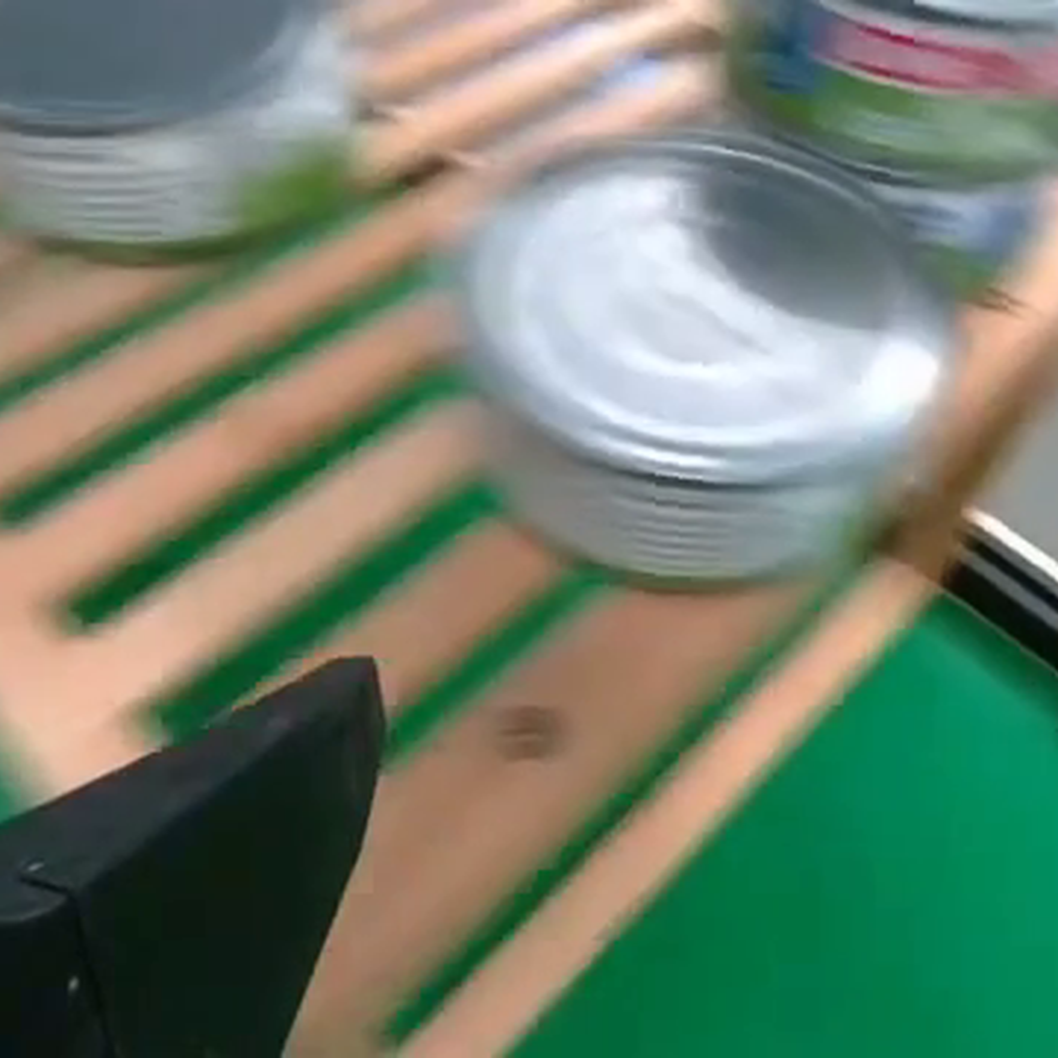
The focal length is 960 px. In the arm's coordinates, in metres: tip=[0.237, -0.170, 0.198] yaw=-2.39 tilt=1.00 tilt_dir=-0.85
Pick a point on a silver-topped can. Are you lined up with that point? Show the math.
Silver-topped can: pixel (706, 318)
Going straight down, the gripper lands at: (638, 1027)
Offset right in the image: about 0.000 m
Offset up in the image: about 0.071 m
Image right, in the arm's axes = (cos(yaw), sin(yaw)) = (cos(-2.39), sin(-2.39)) = (-0.731, -0.683)
Image up, in the arm's axes = (-sin(yaw), cos(yaw)) = (0.683, -0.731)
Move = offset right * image right + offset up * image up = 0.000 * (-0.731, -0.683) + 0.071 * (0.683, -0.731) = (0.048, -0.052) m
Goal = tip + move = (0.237, -0.170) + (0.048, -0.052) = (0.285, -0.222) m
Distance to move = sqrt(0.048^2 + (-0.052)^2) = 0.071 m
Lined up (within 0.02 m)? 0.071 >= 0.02, so no
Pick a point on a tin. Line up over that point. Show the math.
Tin: pixel (151, 113)
Going straight down, the gripper lands at: (638, 1027)
Offset right in the image: about -0.103 m
Offset up in the image: about 0.118 m
Image right, in the arm's axes = (cos(yaw), sin(yaw)) = (cos(-2.39), sin(-2.39)) = (-0.731, -0.683)
Image up, in the arm's axes = (-sin(yaw), cos(yaw)) = (0.683, -0.731)
Move = offset right * image right + offset up * image up = -0.103 * (-0.731, -0.683) + 0.118 * (0.683, -0.731) = (0.156, -0.016) m
Goal = tip + move = (0.237, -0.170) + (0.156, -0.016) = (0.393, -0.186) m
Distance to move = sqrt(0.156^2 + (-0.016)^2) = 0.157 m
Lined up before the move (within 0.02 m)? 0.157 >= 0.02, so no
